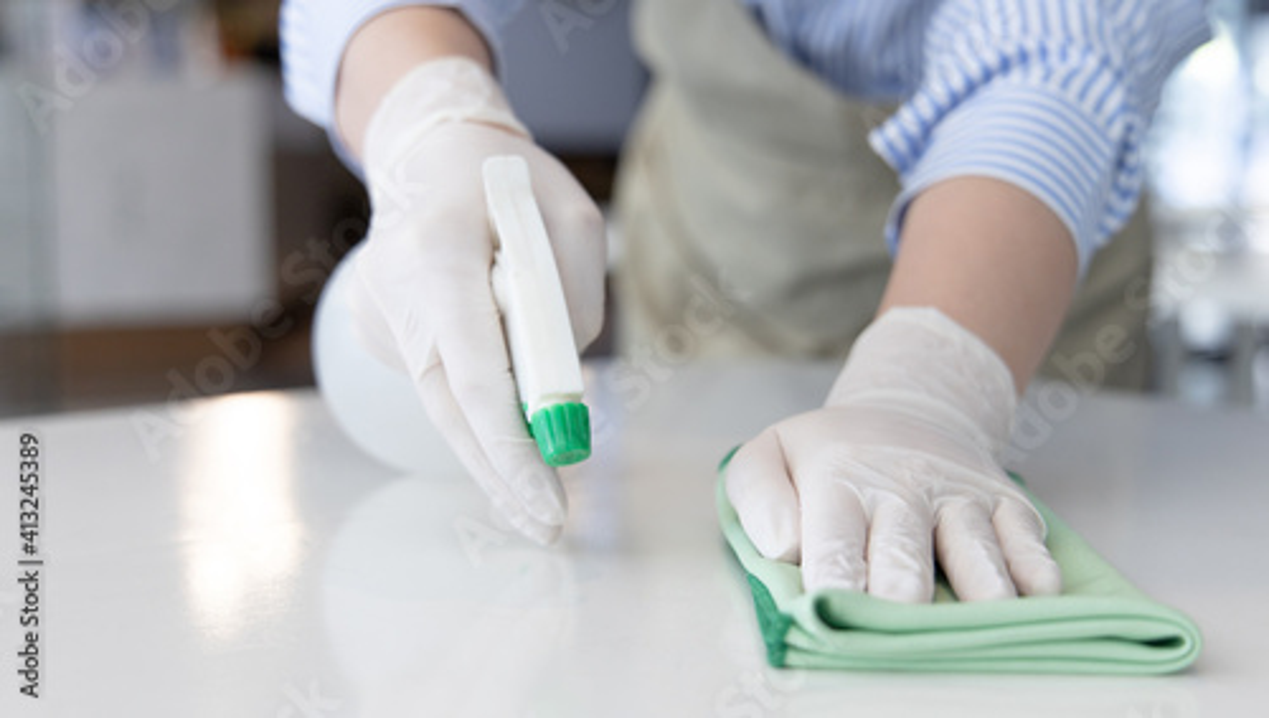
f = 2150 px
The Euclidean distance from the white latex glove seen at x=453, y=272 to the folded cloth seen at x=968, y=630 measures 28 cm.
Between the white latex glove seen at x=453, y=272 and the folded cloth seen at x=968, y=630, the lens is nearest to the folded cloth.
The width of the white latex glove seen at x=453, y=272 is 11 cm.
